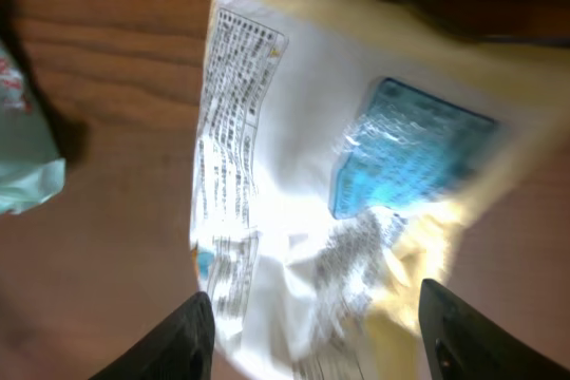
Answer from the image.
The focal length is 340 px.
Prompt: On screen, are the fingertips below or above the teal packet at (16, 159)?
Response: In the image, the fingertips are below the teal packet at (16, 159).

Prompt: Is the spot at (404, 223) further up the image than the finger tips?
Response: Yes.

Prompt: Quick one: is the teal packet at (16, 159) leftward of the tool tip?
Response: yes

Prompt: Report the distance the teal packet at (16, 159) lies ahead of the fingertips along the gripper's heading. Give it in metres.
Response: Around 0.085 m forward.

